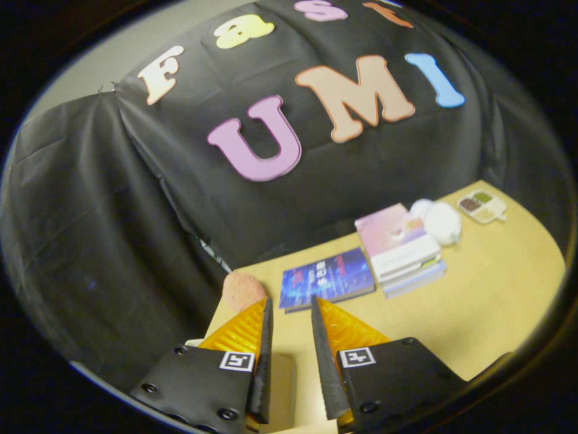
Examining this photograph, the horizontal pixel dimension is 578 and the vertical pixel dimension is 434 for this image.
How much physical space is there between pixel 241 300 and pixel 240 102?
0.711 m

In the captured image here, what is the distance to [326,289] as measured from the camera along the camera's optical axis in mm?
470

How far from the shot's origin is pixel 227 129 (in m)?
0.602

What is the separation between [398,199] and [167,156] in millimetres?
942

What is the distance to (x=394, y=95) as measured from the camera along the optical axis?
1.478ft

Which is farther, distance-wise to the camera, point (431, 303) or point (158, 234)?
point (158, 234)

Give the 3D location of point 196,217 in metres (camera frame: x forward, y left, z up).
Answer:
(0.794, 0.402, 0.002)

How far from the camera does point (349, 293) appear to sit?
428mm

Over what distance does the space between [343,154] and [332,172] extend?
7.9cm

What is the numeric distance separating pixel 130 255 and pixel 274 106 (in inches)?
29.59

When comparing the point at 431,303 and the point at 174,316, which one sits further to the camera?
the point at 174,316

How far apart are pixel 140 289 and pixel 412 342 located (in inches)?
29.32

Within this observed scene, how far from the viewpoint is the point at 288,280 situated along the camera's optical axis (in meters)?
0.568

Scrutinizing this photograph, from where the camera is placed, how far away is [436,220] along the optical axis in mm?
396

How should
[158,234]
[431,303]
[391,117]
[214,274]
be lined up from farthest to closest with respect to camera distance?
[214,274], [158,234], [391,117], [431,303]

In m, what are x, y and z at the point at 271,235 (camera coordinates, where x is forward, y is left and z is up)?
(0.824, 0.072, -0.088)

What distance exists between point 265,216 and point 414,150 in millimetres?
633

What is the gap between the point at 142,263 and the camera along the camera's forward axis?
0.548 meters

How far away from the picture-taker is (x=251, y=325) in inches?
3.81

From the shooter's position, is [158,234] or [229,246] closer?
[158,234]

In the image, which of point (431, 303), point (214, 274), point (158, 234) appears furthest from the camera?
point (214, 274)

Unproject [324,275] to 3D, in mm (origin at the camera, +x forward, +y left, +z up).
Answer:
(522, -100, -185)

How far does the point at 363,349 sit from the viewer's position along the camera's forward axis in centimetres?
6.2
